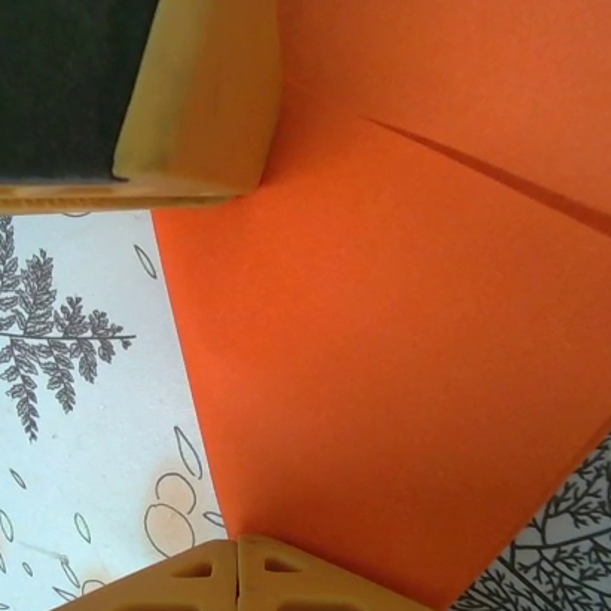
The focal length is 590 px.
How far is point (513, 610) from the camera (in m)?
0.078
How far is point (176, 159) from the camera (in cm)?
5.3
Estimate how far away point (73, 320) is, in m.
0.108
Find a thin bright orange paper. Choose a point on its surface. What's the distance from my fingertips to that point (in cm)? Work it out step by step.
Where the fingertips would meet: at (238, 569), depth ≈ 9.4 cm
Thin bright orange paper: at (414, 342), depth ≈ 7.8 cm
Forward = object depth − fingertip depth = 7.8 − 9.4 = -1.6 cm
Right of the fingertips ≈ 2.3 cm
Down from the fingertips ≈ -3.6 cm
Straight-line distance = √(forward² + right² + down²) = √((-1.6)² + 2.3² + (-3.6)²) = 4.6 cm
